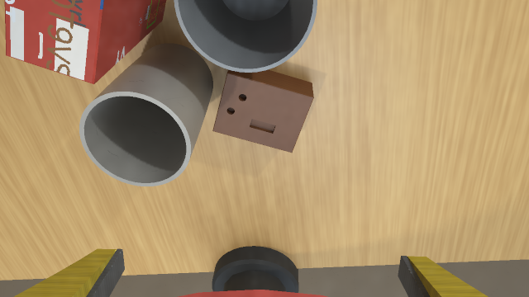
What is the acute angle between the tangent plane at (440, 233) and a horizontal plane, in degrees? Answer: 0 degrees
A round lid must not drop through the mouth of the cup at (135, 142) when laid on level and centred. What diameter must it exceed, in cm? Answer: 5.8 centimeters
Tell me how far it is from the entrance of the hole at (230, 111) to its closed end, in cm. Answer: 0.5 centimeters
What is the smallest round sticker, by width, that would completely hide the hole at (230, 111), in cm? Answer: 0.6 centimeters
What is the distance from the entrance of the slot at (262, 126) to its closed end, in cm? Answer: 0.4 centimeters
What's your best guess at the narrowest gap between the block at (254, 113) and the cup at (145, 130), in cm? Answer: 0.7 centimeters
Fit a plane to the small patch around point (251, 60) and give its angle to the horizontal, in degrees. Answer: 87 degrees
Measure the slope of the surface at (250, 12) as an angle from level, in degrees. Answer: 0 degrees
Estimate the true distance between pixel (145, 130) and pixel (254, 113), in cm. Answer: 8.1 centimeters
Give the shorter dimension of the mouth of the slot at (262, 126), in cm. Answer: 0.7 centimeters
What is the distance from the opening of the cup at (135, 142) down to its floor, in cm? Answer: 8.6 centimeters
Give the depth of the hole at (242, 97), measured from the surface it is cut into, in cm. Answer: 0.6 centimeters
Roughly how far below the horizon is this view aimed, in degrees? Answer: 57 degrees
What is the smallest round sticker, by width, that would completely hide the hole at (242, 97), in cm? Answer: 0.6 centimeters
